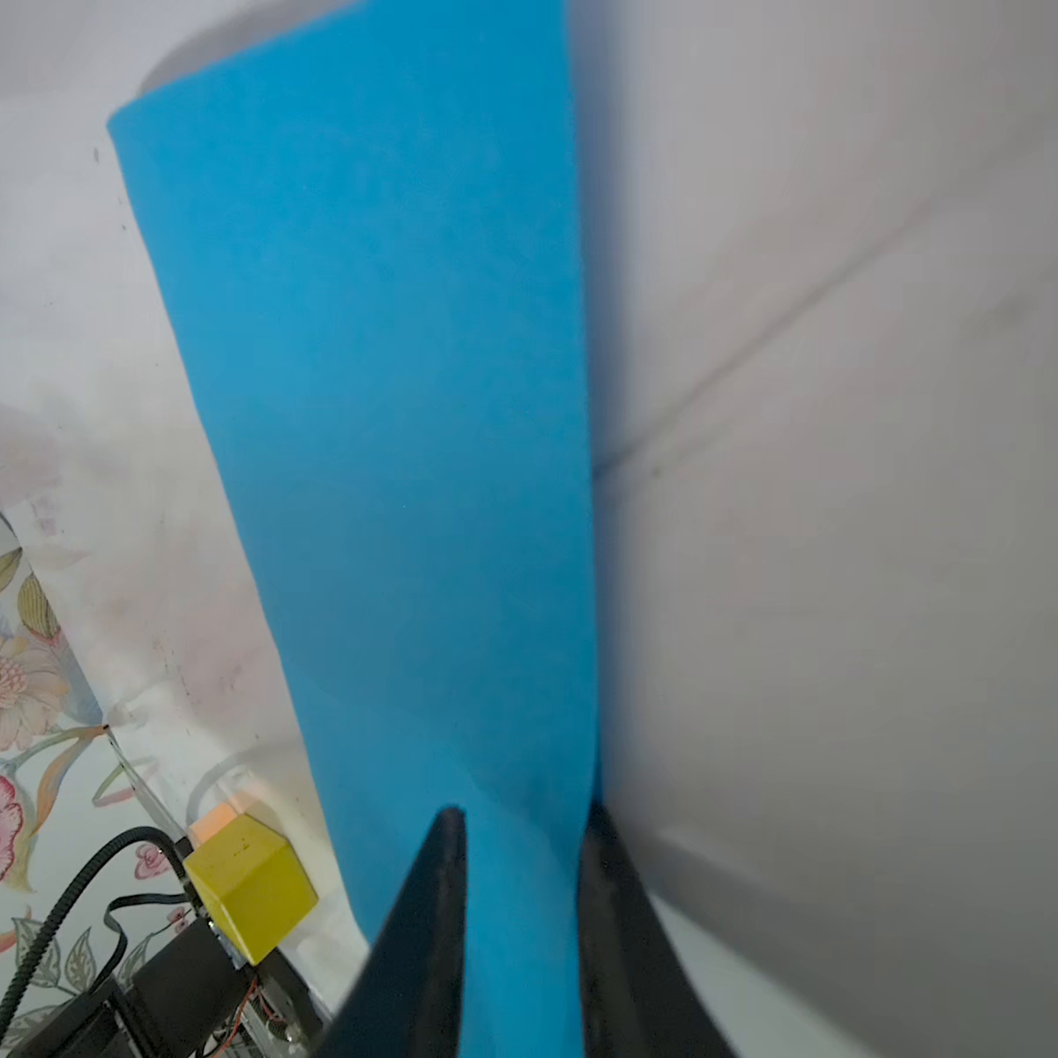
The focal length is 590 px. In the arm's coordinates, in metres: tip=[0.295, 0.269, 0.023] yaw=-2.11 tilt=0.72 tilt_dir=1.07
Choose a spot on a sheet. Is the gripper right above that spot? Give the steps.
Sheet: at (385, 458)
Where the gripper would land: (529, 813)
Error right in the picture ~ -0.025 m
Error up in the picture ~ 0.055 m
Picture right, in the arm's axes = (cos(yaw), sin(yaw)) = (cos(-2.11), sin(-2.11)) = (-0.513, -0.858)
Picture up, in the arm's axes = (-sin(yaw), cos(yaw)) = (0.858, -0.513)
Move = error right * picture right + error up * picture up = -0.025 * (-0.513, -0.858) + 0.055 * (0.858, -0.513) = (0.060, -0.007) m
Target = tip + move = (0.295, 0.269) + (0.060, -0.007) = (0.355, 0.262) m
Length of the move = sqrt(0.060**2 + (-0.007)**2) = 0.060 m
Lined up (within 0.02 m)? 0.060 >= 0.02, so no
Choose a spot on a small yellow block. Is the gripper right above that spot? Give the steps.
Small yellow block: at (249, 882)
Where the gripper would land: (529, 813)
Error right in the picture ~ -0.128 m
Error up in the picture ~ -0.143 m
Picture right, in the arm's axes = (cos(yaw), sin(yaw)) = (cos(-2.11), sin(-2.11)) = (-0.513, -0.858)
Picture up, in the arm's axes = (-sin(yaw), cos(yaw)) = (0.858, -0.513)
Move = error right * picture right + error up * picture up = -0.128 * (-0.513, -0.858) + (-0.143) * (0.858, -0.513) = (-0.057, 0.183) m
Target = tip + move = (0.295, 0.269) + (-0.057, 0.183) = (0.238, 0.452) m
Length of the move = sqrt((-0.057)**2 + 0.183**2) = 0.192 m
Lined up (within 0.02 m)? 0.192 >= 0.02, so no
